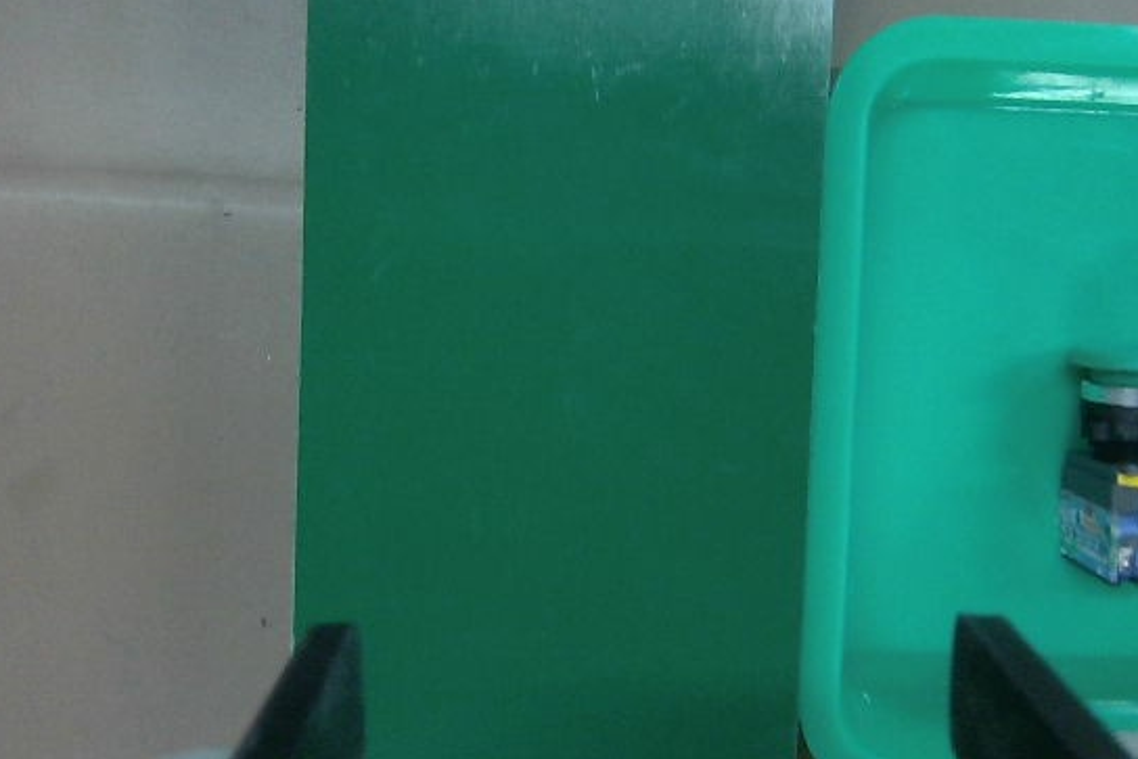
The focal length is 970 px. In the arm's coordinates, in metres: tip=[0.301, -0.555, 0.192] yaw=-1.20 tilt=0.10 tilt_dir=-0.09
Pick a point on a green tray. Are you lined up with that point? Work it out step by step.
Green tray: pixel (952, 417)
Where the gripper would land: (605, 495)
Offset right in the image ≈ 0.132 m
Offset up in the image ≈ 0.010 m
Image right, in the arm's axes = (cos(yaw), sin(yaw)) = (cos(-1.20), sin(-1.20)) = (0.362, -0.932)
Image up, in the arm's axes = (-sin(yaw), cos(yaw)) = (0.932, 0.362)
Move = offset right × image right + offset up × image up = 0.132 × (0.362, -0.932) + 0.010 × (0.932, 0.362) = (0.057, -0.119) m
Target = tip + move = (0.301, -0.555) + (0.057, -0.119) = (0.358, -0.674) m
Length of the move = √(0.057² + (-0.119)²) = 0.132 m
Lined up (within 0.02 m)? 0.132 ≥ 0.02, so no
